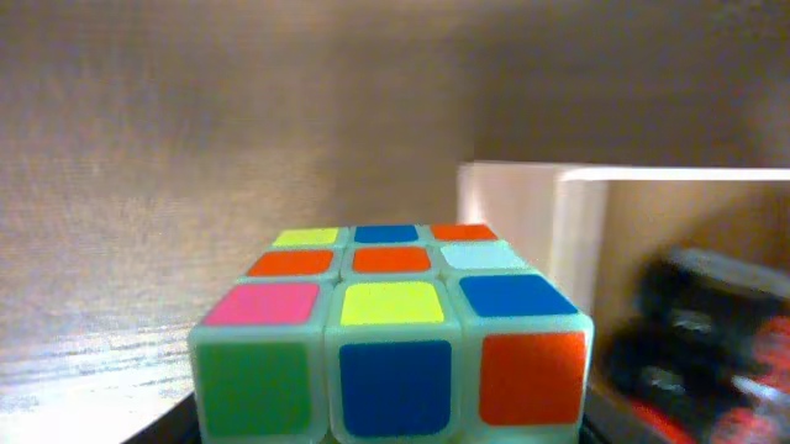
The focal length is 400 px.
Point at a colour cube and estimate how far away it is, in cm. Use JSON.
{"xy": [390, 334], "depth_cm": 5.6}
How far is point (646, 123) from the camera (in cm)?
20.4
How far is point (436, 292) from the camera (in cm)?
6.6
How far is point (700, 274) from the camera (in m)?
0.20
